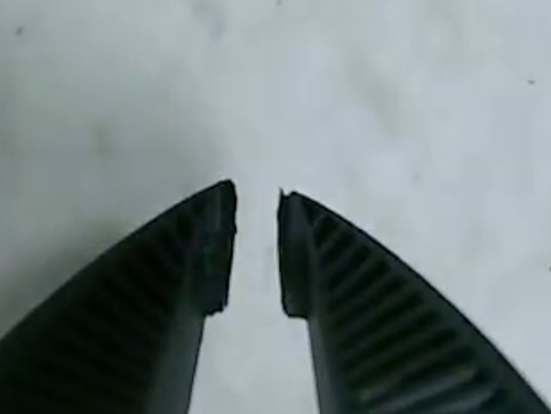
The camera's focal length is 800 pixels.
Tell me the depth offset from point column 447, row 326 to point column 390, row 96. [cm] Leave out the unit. 5.4
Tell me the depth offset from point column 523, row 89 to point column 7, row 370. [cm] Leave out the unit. -7.1
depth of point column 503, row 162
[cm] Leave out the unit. 16.6
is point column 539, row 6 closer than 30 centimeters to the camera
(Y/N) Y
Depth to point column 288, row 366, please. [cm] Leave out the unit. 15.3
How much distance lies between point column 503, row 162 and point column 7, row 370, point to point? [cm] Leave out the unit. 10.8
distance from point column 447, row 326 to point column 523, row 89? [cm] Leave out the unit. 8.0
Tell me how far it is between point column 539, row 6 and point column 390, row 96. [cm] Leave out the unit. 4.1
